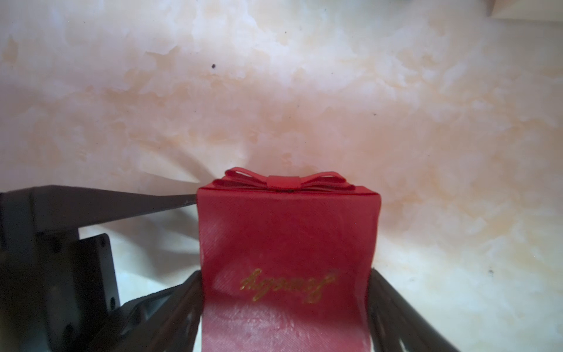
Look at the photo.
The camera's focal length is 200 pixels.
the marbled table @ column 274, row 91 ↔ the spot at pixel column 345, row 59 distance (meters):
0.049
the spot at pixel column 490, row 108 depth (from camera) (meters):
0.120
the spot at pixel column 65, row 87 distance to camera (meters):
0.159
d(the spot at pixel column 65, row 87, the spot at pixel column 98, row 77) (meters):
0.034
depth to the marbled table @ column 274, row 91 (meters):
0.136
